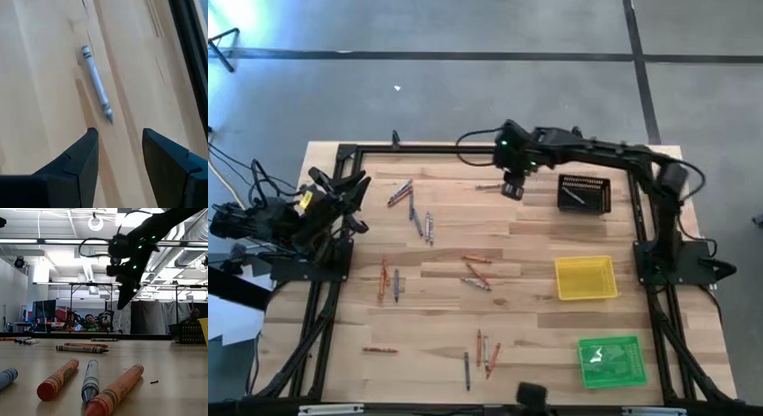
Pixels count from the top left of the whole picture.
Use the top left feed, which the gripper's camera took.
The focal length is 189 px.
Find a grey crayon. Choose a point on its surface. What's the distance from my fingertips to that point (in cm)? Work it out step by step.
Where the fingertips would meet: at (123, 136), depth ≈ 10.9 cm
Grey crayon: at (96, 84), depth ≈ 20.9 cm
Forward = object depth - fingertip depth = 20.9 - 10.9 = 10.0 cm
Right of the fingertips ≈ -2.0 cm
Down from the fingertips ≈ -4.1 cm
Distance = sqrt(forward^2 + right^2 + down^2) = sqrt(10.0^2 + (-2.0)^2 + (-4.1)^2) = 11.0 cm
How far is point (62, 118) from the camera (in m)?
0.206
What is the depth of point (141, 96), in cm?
22.3
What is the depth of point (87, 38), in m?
0.217
